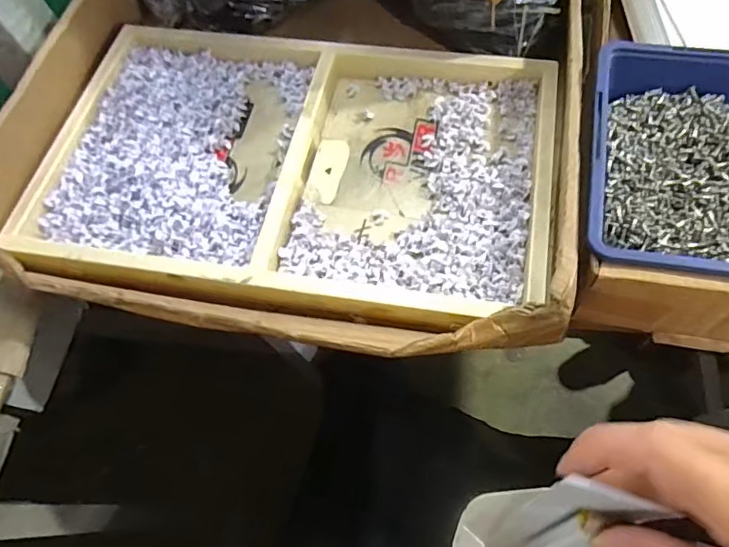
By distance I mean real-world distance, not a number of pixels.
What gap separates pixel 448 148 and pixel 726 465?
0.240 meters

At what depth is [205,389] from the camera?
1165 millimetres

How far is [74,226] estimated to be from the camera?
0.326 m

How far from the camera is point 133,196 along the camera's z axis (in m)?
0.320

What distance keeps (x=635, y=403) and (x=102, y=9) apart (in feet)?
3.407

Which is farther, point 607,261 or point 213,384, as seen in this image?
point 213,384

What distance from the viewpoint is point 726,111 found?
26.9cm

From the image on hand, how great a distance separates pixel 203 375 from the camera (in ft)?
3.786

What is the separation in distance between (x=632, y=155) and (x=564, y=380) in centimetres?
82.8

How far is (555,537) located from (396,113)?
0.278 m

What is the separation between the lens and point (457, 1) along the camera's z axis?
0.324 m

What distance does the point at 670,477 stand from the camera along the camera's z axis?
0.508 feet

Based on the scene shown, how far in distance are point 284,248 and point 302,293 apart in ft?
0.109

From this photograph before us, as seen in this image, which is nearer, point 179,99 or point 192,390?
point 179,99

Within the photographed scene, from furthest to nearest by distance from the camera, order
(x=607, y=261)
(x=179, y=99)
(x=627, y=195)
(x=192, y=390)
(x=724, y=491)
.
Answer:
(x=192, y=390) > (x=179, y=99) > (x=627, y=195) > (x=607, y=261) > (x=724, y=491)

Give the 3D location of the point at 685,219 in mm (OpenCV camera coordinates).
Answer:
(179, -30, 259)

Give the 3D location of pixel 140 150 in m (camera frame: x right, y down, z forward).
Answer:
(-0.144, -0.079, 0.335)

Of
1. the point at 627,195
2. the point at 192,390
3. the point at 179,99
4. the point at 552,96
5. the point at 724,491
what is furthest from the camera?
the point at 192,390

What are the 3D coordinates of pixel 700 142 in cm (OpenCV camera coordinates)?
(19.6, -7.6, 27.0)

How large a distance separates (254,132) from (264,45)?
71 millimetres

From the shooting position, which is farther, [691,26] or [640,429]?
[691,26]

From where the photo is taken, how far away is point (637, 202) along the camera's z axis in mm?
258

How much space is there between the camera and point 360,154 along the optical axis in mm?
340
